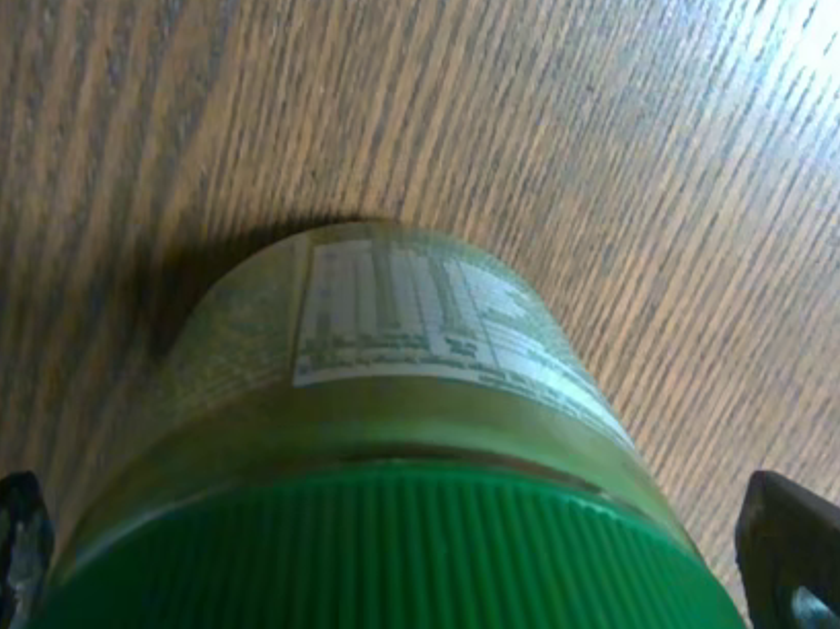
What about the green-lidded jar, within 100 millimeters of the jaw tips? Yes.
